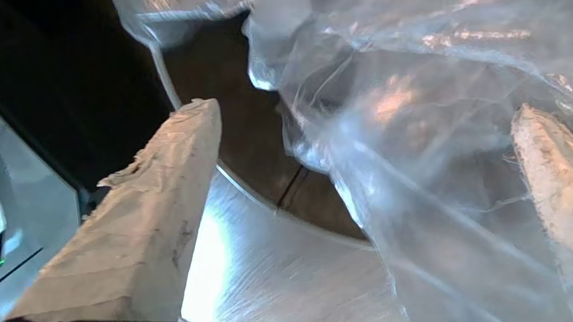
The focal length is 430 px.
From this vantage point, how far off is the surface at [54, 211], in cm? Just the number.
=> 48.0
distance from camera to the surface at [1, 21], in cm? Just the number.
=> 41.2
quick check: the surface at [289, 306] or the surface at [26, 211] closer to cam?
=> surface at [26, 211]
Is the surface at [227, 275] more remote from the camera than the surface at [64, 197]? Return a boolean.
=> True
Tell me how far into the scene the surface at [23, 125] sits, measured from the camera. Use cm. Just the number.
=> 40.6
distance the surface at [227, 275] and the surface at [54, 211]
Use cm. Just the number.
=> 46.1
